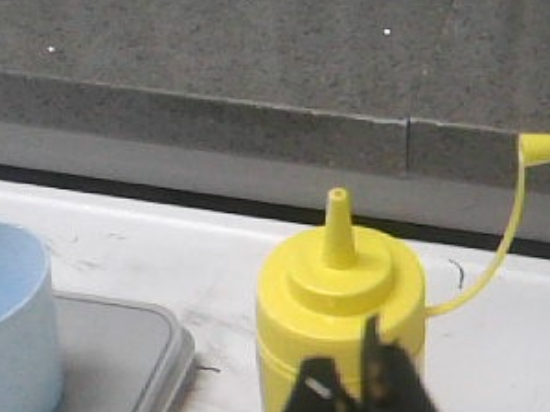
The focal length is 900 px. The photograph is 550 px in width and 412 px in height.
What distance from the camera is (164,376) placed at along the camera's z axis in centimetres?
46.3

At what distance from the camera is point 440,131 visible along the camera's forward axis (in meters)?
0.523

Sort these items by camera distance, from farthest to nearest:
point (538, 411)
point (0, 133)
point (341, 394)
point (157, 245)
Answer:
point (0, 133)
point (157, 245)
point (538, 411)
point (341, 394)

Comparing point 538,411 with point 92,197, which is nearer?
point 538,411

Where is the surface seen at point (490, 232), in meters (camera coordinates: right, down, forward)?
(0.138, 0.017, 0.574)

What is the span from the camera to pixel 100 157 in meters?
0.630

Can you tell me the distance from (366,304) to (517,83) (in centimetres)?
29.8

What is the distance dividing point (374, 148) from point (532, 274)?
0.127 meters

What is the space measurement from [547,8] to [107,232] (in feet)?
1.132

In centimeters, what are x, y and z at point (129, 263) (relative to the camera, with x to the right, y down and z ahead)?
(-9.2, 3.6, 58.4)

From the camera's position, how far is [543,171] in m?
0.519

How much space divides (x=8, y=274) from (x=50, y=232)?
194mm

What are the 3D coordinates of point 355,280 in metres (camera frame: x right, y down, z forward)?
(0.027, 0.025, 0.305)

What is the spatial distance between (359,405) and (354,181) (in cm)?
48.0

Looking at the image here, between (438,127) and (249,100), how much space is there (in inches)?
4.60

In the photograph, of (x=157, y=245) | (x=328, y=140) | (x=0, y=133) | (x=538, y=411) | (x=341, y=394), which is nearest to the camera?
(x=341, y=394)

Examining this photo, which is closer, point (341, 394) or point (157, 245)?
point (341, 394)

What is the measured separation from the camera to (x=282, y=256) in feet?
1.084

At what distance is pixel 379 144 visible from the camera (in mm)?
541

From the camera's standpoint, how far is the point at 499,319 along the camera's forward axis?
52.6cm

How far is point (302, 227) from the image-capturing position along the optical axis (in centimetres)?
60.4

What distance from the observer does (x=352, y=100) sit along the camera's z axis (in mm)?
547

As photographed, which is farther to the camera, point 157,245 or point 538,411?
point 157,245
